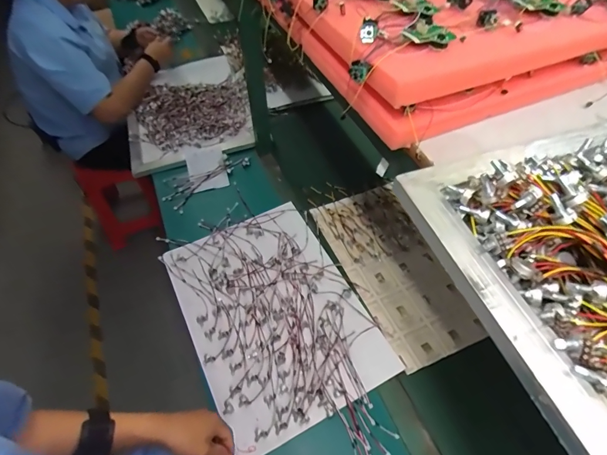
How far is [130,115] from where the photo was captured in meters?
1.167

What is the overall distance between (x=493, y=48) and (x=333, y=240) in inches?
22.15

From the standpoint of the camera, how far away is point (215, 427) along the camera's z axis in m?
0.512

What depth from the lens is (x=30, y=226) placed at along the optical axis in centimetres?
174.2

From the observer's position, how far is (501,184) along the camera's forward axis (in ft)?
0.980

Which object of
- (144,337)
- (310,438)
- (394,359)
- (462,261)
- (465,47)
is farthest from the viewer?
(144,337)

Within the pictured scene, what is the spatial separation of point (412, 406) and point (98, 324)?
138.0 cm

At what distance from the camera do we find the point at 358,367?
0.714 m

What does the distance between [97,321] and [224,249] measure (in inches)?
40.08

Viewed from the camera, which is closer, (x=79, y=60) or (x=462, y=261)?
(x=462, y=261)

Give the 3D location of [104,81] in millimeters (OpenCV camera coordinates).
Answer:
(-590, -435, 1081)

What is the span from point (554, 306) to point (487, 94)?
0.266 metres

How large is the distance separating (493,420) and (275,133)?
1.009 m

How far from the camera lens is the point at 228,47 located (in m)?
1.425

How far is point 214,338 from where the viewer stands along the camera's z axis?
75.5cm

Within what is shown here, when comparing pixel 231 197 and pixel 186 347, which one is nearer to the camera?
pixel 231 197

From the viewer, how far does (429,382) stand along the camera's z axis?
71.7cm

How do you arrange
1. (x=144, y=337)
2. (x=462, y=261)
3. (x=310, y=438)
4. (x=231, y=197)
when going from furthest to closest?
(x=144, y=337) > (x=231, y=197) > (x=310, y=438) > (x=462, y=261)

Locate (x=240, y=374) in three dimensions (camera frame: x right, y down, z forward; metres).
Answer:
(-0.122, 0.287, 0.710)

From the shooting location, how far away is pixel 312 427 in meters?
0.657

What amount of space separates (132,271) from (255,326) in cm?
117.4

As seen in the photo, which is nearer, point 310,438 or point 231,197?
point 310,438

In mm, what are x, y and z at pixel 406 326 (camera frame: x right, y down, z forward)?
(221, 214, 781)
